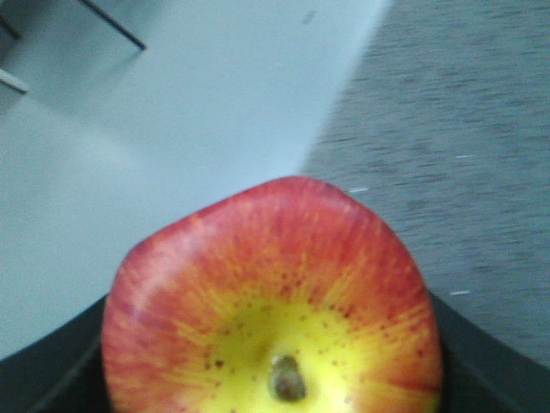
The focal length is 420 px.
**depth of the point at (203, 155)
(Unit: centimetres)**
It's roughly 121.4 centimetres from the lens.

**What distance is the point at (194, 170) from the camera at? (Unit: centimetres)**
121.2 centimetres.

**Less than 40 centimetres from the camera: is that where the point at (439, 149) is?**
Yes.

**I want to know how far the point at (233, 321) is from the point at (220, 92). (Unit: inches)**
My estimate is 49.0 inches.

